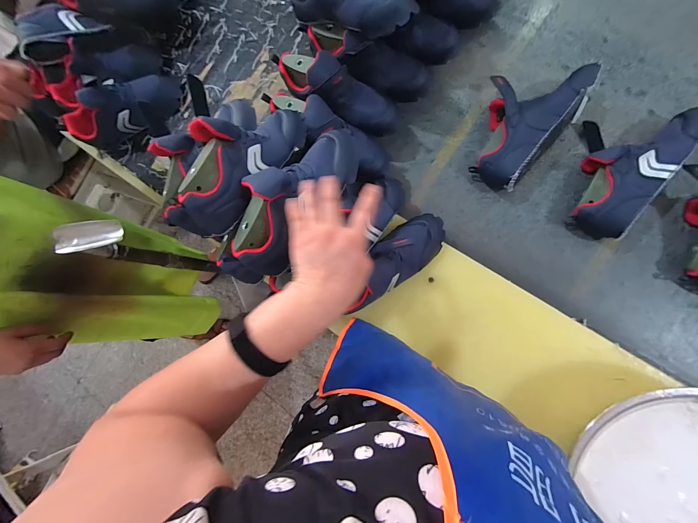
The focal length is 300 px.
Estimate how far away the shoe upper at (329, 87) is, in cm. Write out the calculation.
Opposite edges: (271, 57), (397, 122)
Actual span ≈ 27.5 cm
Span in pixels = √((397 − 271)² + (122 − 57)²) = 142 px
Distance = focal length × actual span ÷ span in pixels = 300 × 27.5 ÷ 142 = 58.1 cm
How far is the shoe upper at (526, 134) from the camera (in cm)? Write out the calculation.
Opposite edges: (599, 63), (485, 184)
Actual span ≈ 32.5 cm
Span in pixels = √((599 − 485)² + (184 − 63)²) = 166 px
Distance = focal length × actual span ÷ span in pixels = 300 × 32.5 ÷ 166 = 58.7 cm
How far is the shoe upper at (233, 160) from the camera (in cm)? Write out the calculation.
Opposite edges: (167, 221), (300, 115)
Actual span ≈ 27.1 cm
Span in pixels = √((300 − 167)² + (221 − 115)²) = 170 px
Distance = focal length × actual span ÷ span in pixels = 300 × 27.1 ÷ 170 = 47.8 cm
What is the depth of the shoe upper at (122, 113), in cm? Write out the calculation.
Opposite edges: (62, 124), (181, 104)
Actual span ≈ 27.4 cm
Span in pixels = √((181 − 62)² + (124 − 104)²) = 121 px
Distance = focal length × actual span ÷ span in pixels = 300 × 27.4 ÷ 121 = 67.9 cm
